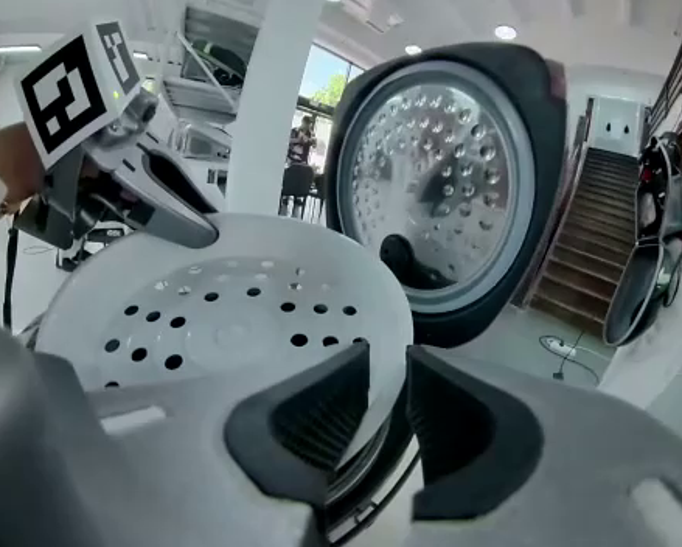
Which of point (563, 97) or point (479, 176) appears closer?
point (563, 97)

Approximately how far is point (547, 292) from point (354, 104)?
240.6 centimetres

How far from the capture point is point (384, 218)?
24.1cm

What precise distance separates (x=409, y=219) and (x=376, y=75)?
0.505ft

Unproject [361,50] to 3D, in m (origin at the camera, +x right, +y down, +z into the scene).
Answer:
(0.256, -5.837, 4.544)

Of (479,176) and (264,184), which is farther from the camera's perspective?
(264,184)

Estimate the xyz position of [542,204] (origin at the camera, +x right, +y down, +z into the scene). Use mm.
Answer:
(117, -37, 101)

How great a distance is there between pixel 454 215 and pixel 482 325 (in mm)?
89

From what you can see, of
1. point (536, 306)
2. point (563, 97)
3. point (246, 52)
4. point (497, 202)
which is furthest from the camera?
point (536, 306)

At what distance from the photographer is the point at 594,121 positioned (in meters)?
2.482

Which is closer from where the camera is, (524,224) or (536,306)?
(524,224)

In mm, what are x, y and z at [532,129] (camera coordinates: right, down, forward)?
(110, -82, 91)

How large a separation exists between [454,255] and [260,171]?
117.2cm

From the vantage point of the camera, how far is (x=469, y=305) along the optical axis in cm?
16.4

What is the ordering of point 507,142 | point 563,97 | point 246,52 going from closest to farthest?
point 563,97 < point 507,142 < point 246,52

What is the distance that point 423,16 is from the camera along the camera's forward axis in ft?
10.153

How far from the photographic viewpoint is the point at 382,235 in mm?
249

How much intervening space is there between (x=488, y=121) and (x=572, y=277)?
261.0 centimetres

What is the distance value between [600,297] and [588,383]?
3.588ft

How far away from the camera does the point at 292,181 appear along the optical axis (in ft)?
9.222

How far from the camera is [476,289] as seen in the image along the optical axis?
6.28 inches

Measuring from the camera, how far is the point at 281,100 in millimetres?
976

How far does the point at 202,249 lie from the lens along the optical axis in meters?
0.183
